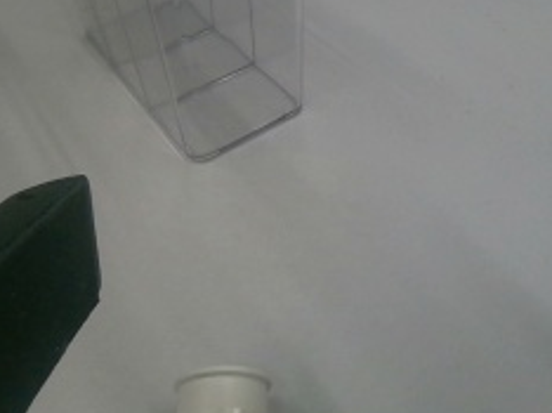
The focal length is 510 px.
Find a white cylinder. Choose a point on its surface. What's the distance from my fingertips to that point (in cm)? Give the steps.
Where the fingertips would meet: pixel (325, 190), depth: about 11.2 cm
White cylinder: pixel (225, 390), depth: about 13.1 cm
Forward = object depth - fingertip depth = 13.1 - 11.2 = 1.9 cm
Right of the fingertips: about -2.4 cm
Down from the fingertips: about 5.2 cm
Straight-line distance = sqrt(forward^2 + right^2 + down^2) = sqrt(1.9^2 + (-2.4)^2 + 5.2^2) = 6.0 cm
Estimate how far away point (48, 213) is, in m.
0.07
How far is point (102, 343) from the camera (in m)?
0.16
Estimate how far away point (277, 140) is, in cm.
22.5
